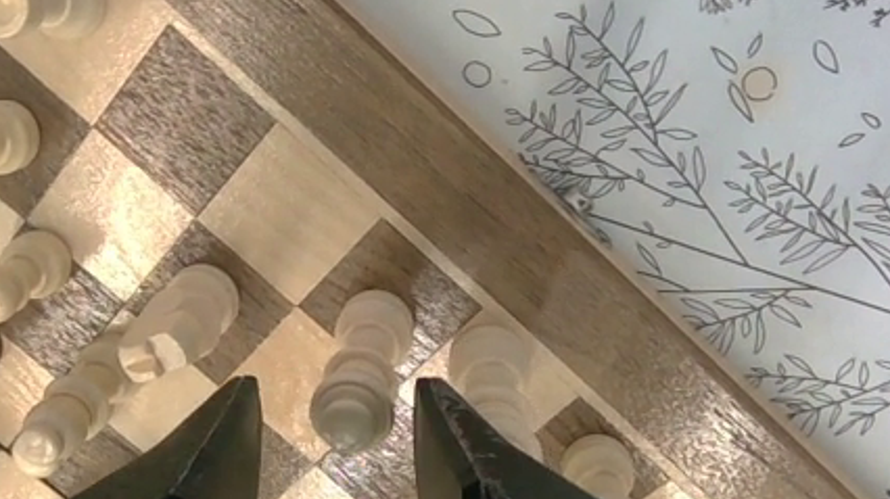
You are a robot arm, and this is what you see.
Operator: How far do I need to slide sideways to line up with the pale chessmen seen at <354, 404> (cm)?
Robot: right: 0.4 cm
